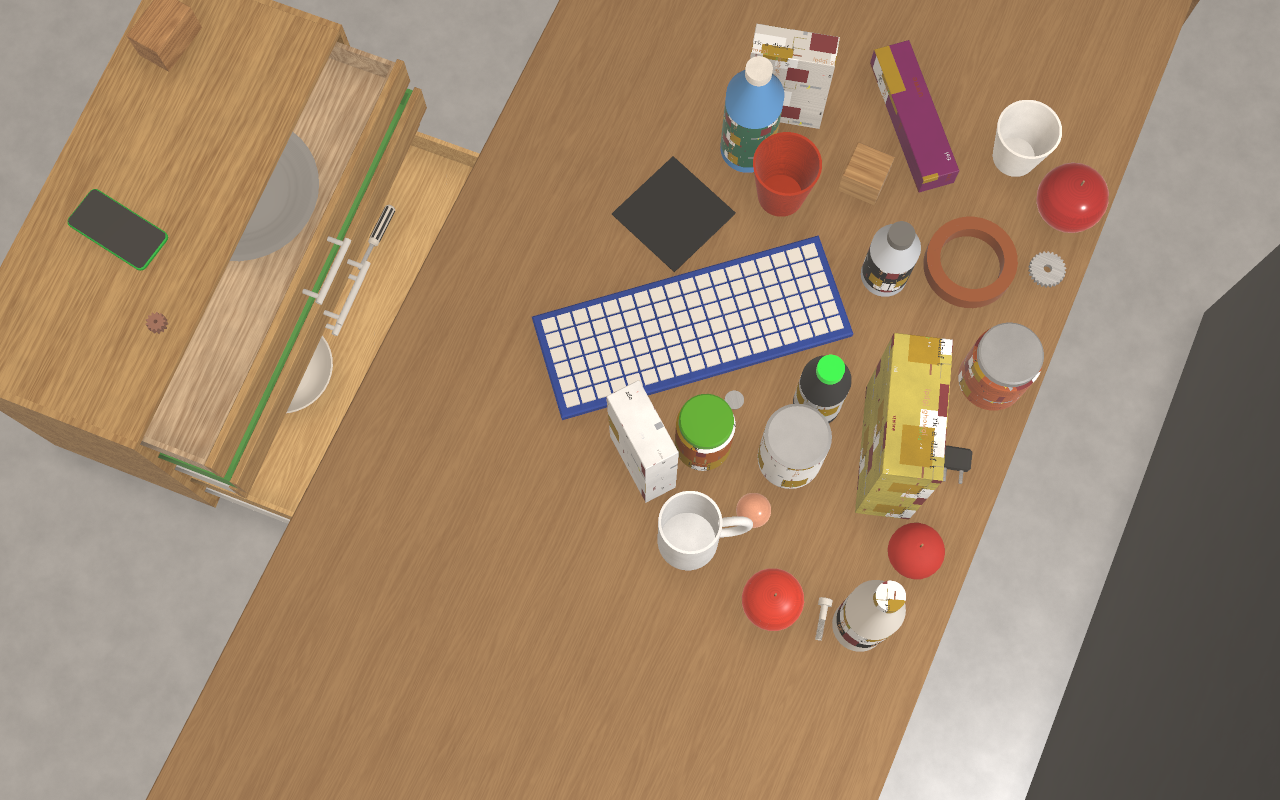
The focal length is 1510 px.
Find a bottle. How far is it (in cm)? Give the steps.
Location: (869, 615)
Edge pixels: (853, 591), (887, 636)
Size in the image = sqrt((887 - 853)^2 + (636 - 591)^2) = 56 px
Real size: about 5.7 cm
Depth = focal length * real size / size in the image = 1510 * 5.7 / 56 = 153.7 cm
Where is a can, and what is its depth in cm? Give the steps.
Location: (794, 446)
Edge pixels: (764, 431), (823, 460)
Size in the image = sqrt((823 - 764)^2 + (460 - 431)^2) = 66 px
Real size: about 7.1 cm
Depth = focal length * real size / size in the image = 1510 * 7.1 / 66 = 162.4 cm
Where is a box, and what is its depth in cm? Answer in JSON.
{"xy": [799, 69], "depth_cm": 172.6}
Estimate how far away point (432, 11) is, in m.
2.914
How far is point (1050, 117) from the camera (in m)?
1.788
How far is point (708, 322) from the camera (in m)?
1.779
